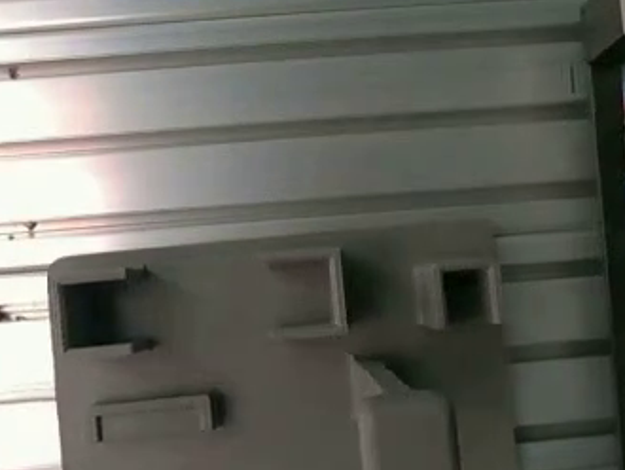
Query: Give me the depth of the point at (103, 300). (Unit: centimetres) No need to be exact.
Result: approx. 36 centimetres
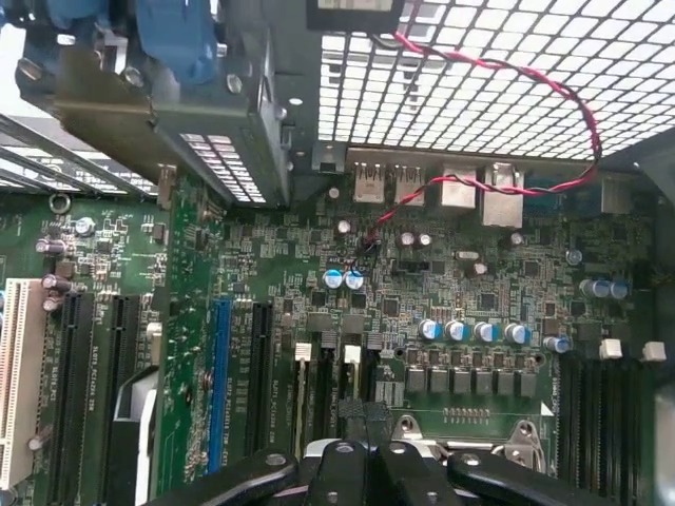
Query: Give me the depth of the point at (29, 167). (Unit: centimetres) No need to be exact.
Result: approx. 14 centimetres
